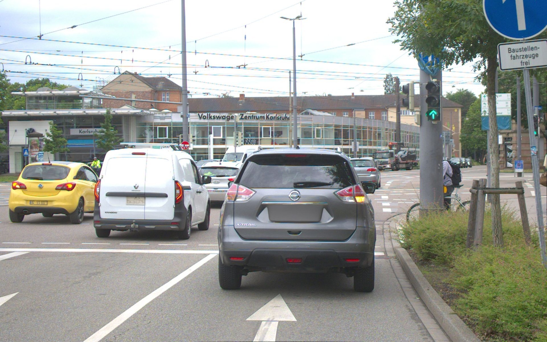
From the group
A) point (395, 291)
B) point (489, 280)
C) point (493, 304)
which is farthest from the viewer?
point (395, 291)

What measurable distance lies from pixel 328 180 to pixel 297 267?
4.11 ft

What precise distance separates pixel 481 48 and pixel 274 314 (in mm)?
4149

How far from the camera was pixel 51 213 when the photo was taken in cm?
2274

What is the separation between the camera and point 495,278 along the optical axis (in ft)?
28.1

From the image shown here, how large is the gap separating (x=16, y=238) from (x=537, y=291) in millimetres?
13251

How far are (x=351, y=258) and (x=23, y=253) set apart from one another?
7198 millimetres

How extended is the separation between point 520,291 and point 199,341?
269cm

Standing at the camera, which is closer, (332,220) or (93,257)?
(332,220)

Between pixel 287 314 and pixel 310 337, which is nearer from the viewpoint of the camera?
pixel 310 337

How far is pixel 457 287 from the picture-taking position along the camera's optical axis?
1131cm

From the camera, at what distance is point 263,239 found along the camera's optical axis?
34.3 ft

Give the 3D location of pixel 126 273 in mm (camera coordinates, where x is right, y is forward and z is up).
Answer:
(-1961, 13175, -1424)

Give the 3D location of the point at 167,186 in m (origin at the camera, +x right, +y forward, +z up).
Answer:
(-1.92, 18.01, -0.34)

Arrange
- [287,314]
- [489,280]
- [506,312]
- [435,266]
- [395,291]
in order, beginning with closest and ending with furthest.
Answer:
[506,312] < [489,280] < [287,314] < [395,291] < [435,266]

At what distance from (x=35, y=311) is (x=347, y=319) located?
124 inches

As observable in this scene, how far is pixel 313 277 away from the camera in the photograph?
35.6ft

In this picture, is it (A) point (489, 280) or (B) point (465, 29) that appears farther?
(B) point (465, 29)

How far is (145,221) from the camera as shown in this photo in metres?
18.0

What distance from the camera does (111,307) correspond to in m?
10.2

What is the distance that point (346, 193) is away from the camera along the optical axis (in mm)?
10444

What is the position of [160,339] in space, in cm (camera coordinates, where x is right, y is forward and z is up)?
(-95, 834, -145)

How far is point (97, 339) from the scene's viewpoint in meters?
8.33
